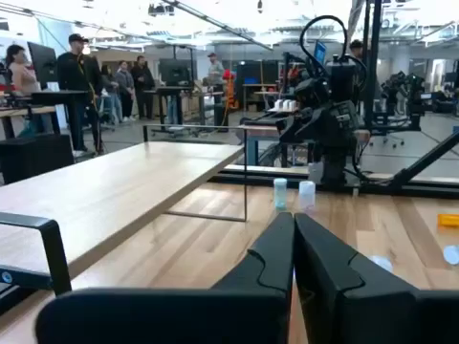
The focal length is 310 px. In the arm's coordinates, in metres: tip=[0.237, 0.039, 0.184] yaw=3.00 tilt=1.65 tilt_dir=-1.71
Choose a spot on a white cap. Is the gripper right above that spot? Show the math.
White cap: at (451, 249)
Spot straight below the gripper: below the image
Gap right in the image ≈ 0.256 m
Gap up in the image ≈ 0.310 m
Image right, in the arm's axes = (cos(yaw), sin(yaw)) = (cos(3.00), sin(3.00)) = (-0.990, 0.141)
Image up, in the arm's axes = (-sin(yaw), cos(yaw)) = (-0.141, -0.990)
Move = gap right · image right + gap up · image up = 0.256 · (-0.990, 0.141) + 0.310 · (-0.141, -0.990) = (-0.297, -0.271) m
New position = tip + move = (0.237, 0.039) + (-0.297, -0.271) = (-0.060, -0.232) m
Length of the move = √((-0.297)² + (-0.271)²) = 0.402 m
Lined up (within 0.02 m)? 0.402 ≥ 0.02, so no
